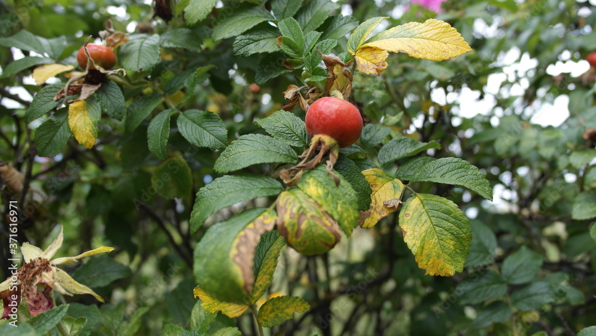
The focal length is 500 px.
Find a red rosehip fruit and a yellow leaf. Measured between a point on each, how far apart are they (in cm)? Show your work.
Red rosehip fruit: at (334, 120), depth ≈ 21.0 cm
Yellow leaf: at (422, 40), depth ≈ 22.1 cm
Gap in the image plane ≈ 5.4 cm
Depth gap = 22.1 - 21.0 = 1.1 cm
Total distance = √(gap in the image plane² + depth gap²) = √(5.4² + 1.1²) = 5.5 cm
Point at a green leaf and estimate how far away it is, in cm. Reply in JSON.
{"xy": [231, 255], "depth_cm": 17.1}
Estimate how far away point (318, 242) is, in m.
0.18
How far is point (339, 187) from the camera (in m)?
0.19
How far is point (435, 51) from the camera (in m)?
0.22
